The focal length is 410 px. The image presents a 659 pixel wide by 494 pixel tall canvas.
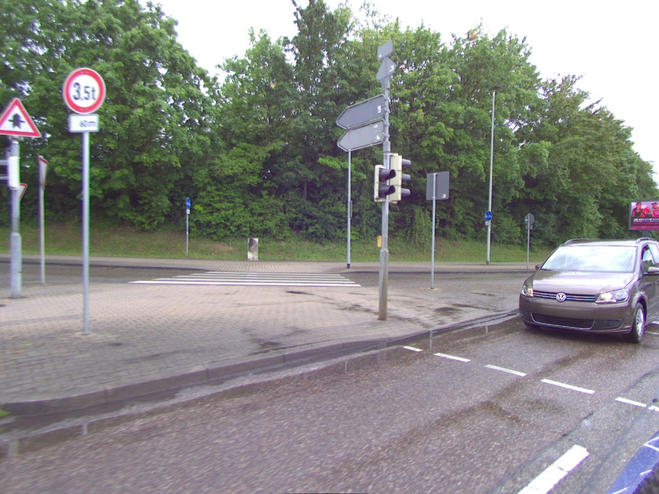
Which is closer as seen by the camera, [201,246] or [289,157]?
[201,246]

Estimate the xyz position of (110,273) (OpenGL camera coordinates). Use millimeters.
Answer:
(-7383, -852, -13777)

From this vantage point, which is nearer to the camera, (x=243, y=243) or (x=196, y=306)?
(x=196, y=306)

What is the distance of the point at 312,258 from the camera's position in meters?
22.9

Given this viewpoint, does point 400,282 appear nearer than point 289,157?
Yes

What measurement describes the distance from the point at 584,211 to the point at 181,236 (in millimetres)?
32656

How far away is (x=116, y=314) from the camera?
6.97 meters

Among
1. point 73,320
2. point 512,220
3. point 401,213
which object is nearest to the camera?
point 73,320

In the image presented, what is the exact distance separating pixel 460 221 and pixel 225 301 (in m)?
24.8

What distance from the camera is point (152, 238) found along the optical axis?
23805mm

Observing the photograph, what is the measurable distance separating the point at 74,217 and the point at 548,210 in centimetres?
3703

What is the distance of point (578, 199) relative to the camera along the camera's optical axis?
116 feet

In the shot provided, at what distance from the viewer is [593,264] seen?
27.0 ft

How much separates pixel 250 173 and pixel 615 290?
24363 mm

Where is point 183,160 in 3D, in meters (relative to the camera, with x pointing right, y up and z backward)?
(-8.56, 4.88, -23.80)

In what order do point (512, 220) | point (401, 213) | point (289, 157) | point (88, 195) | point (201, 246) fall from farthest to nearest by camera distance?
point (512, 220) → point (401, 213) → point (289, 157) → point (201, 246) → point (88, 195)

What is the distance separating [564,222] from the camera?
35990 mm

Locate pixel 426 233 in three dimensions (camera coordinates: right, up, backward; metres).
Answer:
(6.73, 0.94, -28.35)

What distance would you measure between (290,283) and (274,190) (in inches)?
543

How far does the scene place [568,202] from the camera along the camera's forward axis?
35.6m

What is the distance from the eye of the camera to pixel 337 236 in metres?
26.1

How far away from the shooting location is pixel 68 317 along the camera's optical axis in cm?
669

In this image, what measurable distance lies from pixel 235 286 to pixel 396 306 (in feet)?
15.2
